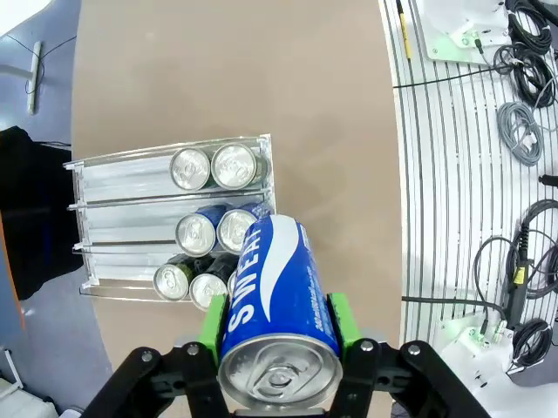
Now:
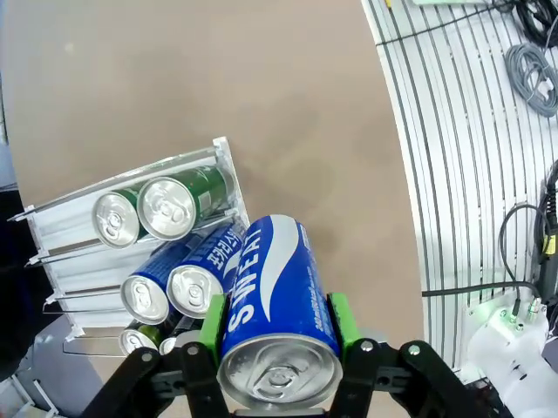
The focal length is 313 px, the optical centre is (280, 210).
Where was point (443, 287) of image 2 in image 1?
[420, 298]
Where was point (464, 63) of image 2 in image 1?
[462, 112]
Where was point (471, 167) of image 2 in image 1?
[456, 198]
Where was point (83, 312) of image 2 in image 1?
[104, 263]
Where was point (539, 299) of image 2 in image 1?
[505, 321]
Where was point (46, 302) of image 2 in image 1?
[74, 247]
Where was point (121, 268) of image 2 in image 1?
[154, 227]
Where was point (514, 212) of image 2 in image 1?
[490, 242]
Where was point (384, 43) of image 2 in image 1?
[399, 86]
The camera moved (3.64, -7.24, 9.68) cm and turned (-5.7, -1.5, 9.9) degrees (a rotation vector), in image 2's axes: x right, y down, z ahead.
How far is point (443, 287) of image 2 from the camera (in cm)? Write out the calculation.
Same point in image 1: (420, 298)
Lens distortion: too large to triangulate
Depth ≈ 52.3 cm
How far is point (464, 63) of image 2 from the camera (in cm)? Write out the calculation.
Same point in image 1: (462, 112)
Lens distortion: too large to triangulate
Depth ≈ 43.2 cm
